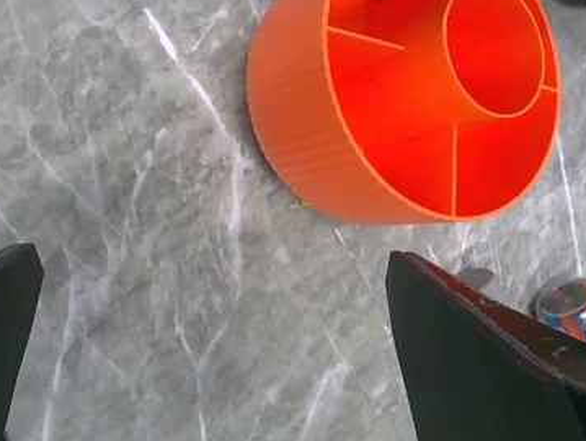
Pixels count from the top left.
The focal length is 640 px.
- depth from camera for the round holder at pixel [337, 134]
Measure in cm. Answer in a sentence.
- The round holder at pixel [337, 134] is at a depth of 27.4 cm.
- How far does the point at [498, 400] lie from the point of view of this shot (cm)? Answer in a sentence.
- The point at [498, 400] has a depth from the camera of 9.2 cm.
- Where along the depth axis is the point at [92, 245], counting from the camera (cm)? Answer in a sentence.
- The camera is separated from the point at [92, 245] by 31.0 cm.
- What is the distance between the camera and the point at [276, 283] (cm)? Answer in a sentence.
- The picture puts the point at [276, 283] at a depth of 35.6 cm.
- How much distance separates the camera from the point at [216, 283] (cm)? Tell me briefly.
- The point at [216, 283] is at a depth of 33.9 cm.
- Of the point at [4, 191] and the point at [578, 30], which lies nearer to the camera? Answer in a sentence.
- From the camera's viewpoint, the closer of the point at [4, 191] and the point at [578, 30] is the point at [4, 191].
- Depth estimate for the point at [444, 160], please. Measure in cm. Answer in a sentence.
- The range from the camera to the point at [444, 160] is 29.8 cm.
- Find the distance between the round holder at pixel [337, 134] and the point at [216, 283]. Measure in cm. Answer in a sentence.
- Measured in 3D, the distance from the round holder at pixel [337, 134] to the point at [216, 283] is 11.2 cm.
